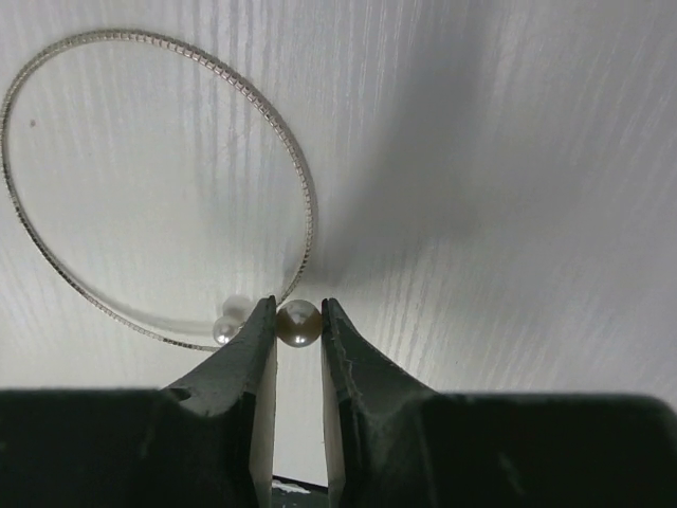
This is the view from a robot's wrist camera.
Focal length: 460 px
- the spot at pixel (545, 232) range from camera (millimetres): 134
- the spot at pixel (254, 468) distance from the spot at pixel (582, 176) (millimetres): 107
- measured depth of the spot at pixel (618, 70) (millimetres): 109
